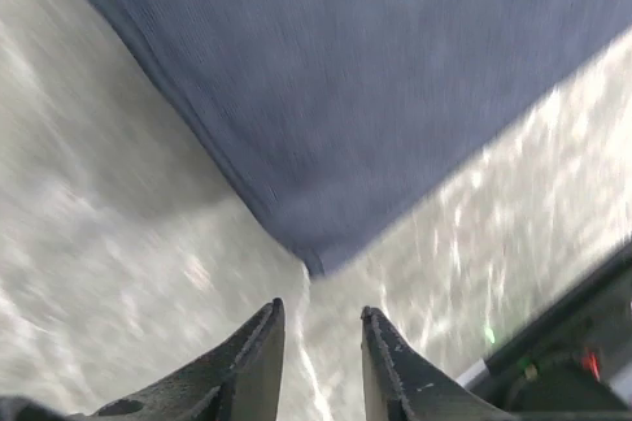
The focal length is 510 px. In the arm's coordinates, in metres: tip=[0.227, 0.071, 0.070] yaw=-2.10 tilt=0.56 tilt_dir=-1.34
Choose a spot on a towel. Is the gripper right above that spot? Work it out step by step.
Towel: at (371, 59)
Spot straight below the gripper: (265, 231)
Error right in the image ~ 0.044 m
Error up in the image ~ 0.061 m
Image right, in the arm's axes = (cos(yaw), sin(yaw)) = (cos(-2.10), sin(-2.10)) = (-0.505, -0.863)
Image up, in the arm's axes = (-sin(yaw), cos(yaw)) = (0.863, -0.505)
Move = error right * image right + error up * image up = 0.044 * (-0.505, -0.863) + 0.061 * (0.863, -0.505) = (0.030, -0.069) m
Goal = tip + move = (0.227, 0.071) + (0.030, -0.069) = (0.257, 0.002) m
Length of the move = sqrt(0.030**2 + (-0.069)**2) = 0.075 m
Lined up (within 0.02 m)? 0.075 >= 0.02, so no
